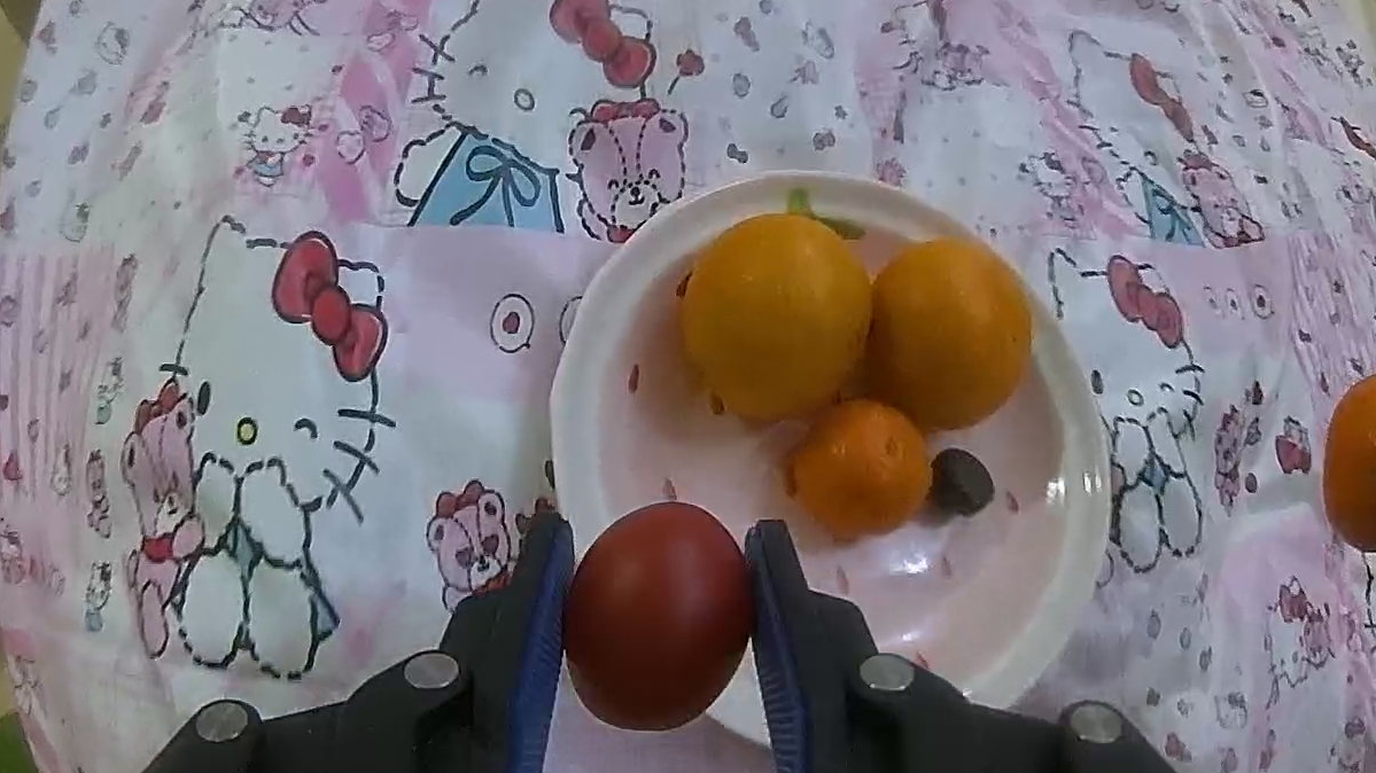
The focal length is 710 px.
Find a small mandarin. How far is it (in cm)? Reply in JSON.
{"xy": [858, 467], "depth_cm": 20.1}
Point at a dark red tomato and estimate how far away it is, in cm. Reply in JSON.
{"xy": [657, 629], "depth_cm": 9.9}
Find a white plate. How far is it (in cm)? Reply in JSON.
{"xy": [604, 358], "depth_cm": 21.4}
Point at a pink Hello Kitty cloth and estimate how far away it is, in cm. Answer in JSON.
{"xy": [284, 336], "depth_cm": 18.8}
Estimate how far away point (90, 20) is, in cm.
20.9
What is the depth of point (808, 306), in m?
0.195
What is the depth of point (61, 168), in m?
0.213
